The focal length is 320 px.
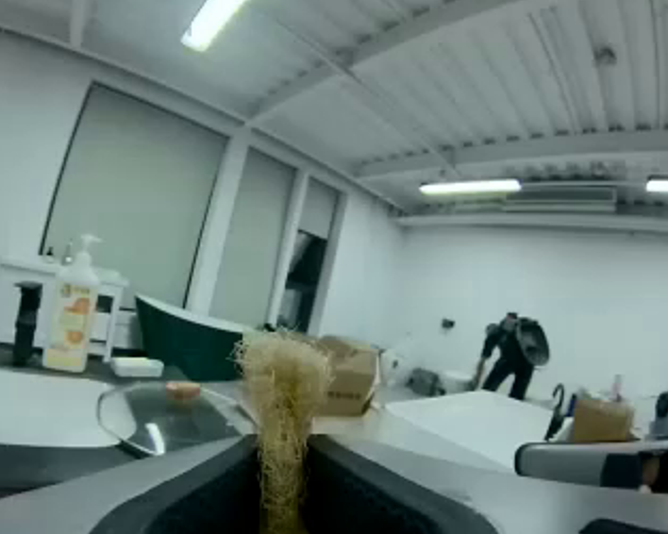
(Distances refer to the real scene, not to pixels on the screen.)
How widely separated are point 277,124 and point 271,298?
2.188m

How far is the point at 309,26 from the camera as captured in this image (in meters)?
2.164

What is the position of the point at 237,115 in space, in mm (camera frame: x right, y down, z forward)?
(-1030, -1695, 3300)

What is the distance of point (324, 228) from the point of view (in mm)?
4762

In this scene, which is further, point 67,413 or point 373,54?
point 373,54

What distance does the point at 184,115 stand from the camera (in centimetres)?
313.4

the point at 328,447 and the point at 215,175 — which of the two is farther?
the point at 215,175

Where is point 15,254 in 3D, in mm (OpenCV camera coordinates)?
(-2801, -148, 2056)

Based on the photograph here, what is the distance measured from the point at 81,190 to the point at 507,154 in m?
4.298

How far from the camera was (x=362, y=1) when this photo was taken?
1.869m

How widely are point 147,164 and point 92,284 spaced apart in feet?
9.734

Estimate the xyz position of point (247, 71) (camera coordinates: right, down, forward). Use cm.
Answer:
(-78.0, -191.7, 280.1)

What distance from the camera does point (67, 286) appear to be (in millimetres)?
556

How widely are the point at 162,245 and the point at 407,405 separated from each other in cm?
283.1

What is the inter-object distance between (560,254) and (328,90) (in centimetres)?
344.8

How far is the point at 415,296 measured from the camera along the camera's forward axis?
207.01 inches

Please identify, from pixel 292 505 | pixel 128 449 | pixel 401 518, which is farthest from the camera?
pixel 128 449

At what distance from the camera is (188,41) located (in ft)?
6.328

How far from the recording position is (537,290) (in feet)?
13.060

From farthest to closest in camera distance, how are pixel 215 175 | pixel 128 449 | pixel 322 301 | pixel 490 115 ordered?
pixel 322 301
pixel 215 175
pixel 490 115
pixel 128 449

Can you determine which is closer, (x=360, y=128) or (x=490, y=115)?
(x=490, y=115)

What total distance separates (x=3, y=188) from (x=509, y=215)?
5.631m

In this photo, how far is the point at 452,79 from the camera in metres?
2.494
